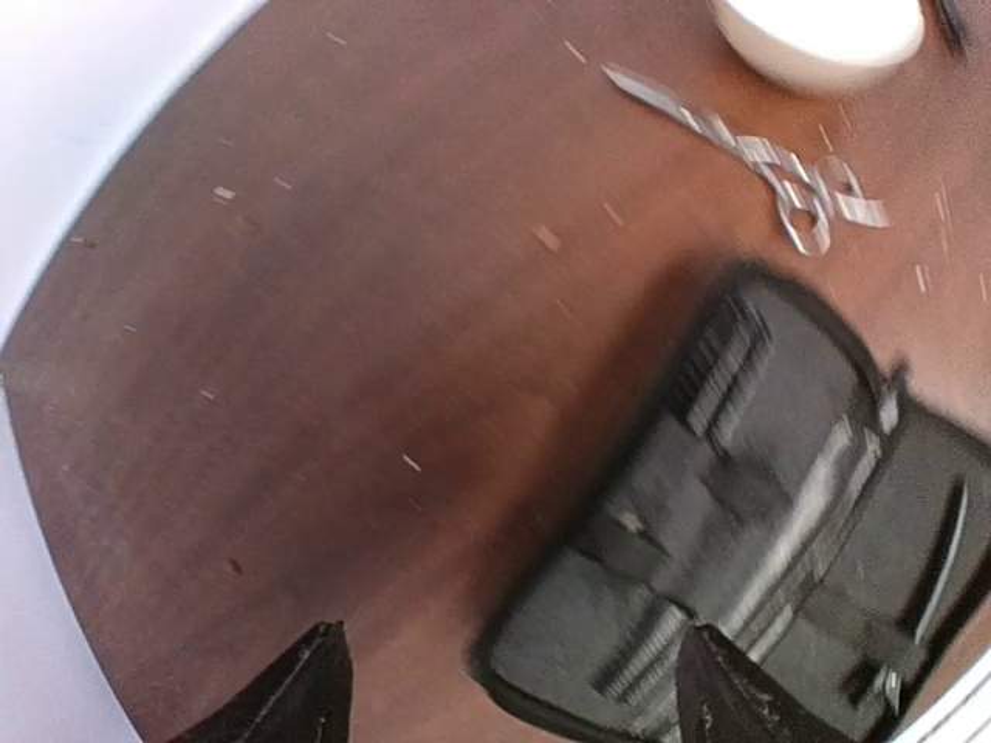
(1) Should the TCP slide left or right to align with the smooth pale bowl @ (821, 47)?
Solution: right
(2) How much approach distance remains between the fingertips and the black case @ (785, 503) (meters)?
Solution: around 0.101 meters
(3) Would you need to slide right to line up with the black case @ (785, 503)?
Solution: yes
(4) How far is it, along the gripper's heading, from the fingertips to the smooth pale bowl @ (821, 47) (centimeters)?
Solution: around 15.6 centimeters
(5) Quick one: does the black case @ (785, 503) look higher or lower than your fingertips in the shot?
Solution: higher
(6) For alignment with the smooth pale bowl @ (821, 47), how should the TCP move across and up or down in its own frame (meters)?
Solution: 0.137 meters right, 0.155 meters up
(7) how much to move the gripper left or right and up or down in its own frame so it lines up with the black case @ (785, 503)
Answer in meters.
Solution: 0.118 meters right, 0.042 meters down
